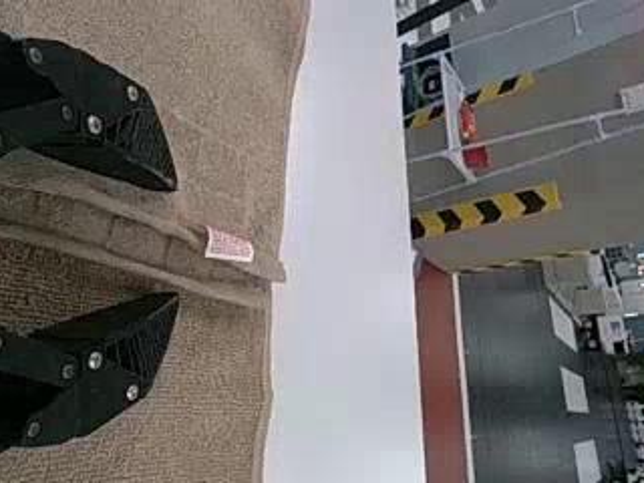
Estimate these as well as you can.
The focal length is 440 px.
Operator: I need the actual distance from the spot at (528, 300) to the label located at (228, 244), not the on-screen one. Roughly is fine. Use a full sentence.
Robot: The actual distance between the spot at (528, 300) and the label located at (228, 244) is close to 5.2m.
Operator: Is the label located at (228, 244) out past 0.1m from the camera?
Robot: yes
Operator: Let me know how far beyond the spot at (638, 127) the spot at (441, 351) sits along the viewing direction. Roughly is fine. Use a full sentence.
Robot: The spot at (441, 351) is farther from the camera than the spot at (638, 127) by 1.0m.
